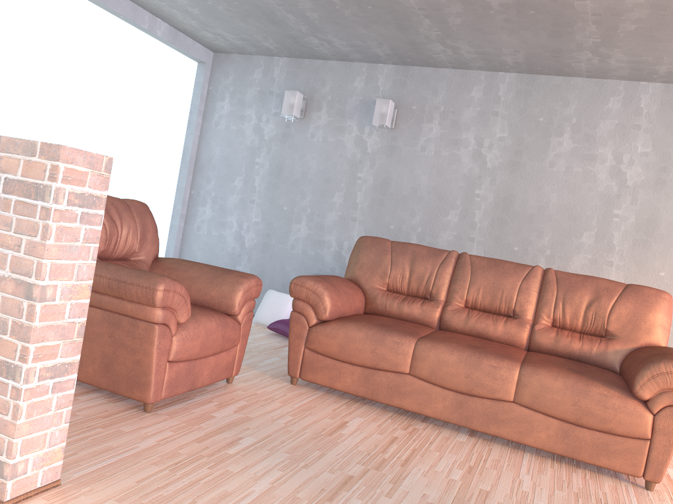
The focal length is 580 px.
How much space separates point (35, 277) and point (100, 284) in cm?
94

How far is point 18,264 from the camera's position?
66.3 inches

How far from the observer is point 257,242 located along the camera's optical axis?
554 centimetres

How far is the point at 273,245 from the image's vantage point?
5.48 meters

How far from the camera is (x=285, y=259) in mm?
5432

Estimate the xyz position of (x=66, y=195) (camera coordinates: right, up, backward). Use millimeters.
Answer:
(-778, 162, -1677)

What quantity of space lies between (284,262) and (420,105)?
1.86 m

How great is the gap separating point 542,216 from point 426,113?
131 cm

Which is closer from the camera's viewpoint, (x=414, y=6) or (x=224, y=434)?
(x=224, y=434)

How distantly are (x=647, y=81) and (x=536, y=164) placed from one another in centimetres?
97

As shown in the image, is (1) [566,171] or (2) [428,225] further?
(2) [428,225]

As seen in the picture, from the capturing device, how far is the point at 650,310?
3440mm

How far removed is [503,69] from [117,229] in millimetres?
3269

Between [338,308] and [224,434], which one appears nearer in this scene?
[224,434]

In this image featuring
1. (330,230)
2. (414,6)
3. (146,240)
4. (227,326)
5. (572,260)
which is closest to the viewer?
(227,326)

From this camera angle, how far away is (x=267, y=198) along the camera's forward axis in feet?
18.1

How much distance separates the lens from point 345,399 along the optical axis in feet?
11.1

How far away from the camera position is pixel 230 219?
5.66 m

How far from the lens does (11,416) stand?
1675 millimetres

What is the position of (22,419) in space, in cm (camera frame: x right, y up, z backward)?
(-91, -48, -168)

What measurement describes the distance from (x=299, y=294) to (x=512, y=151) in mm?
2337

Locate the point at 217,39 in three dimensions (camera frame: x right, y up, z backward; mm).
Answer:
(-1078, 1938, -5296)

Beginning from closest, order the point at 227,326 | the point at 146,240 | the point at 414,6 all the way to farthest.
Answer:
the point at 227,326 < the point at 146,240 < the point at 414,6
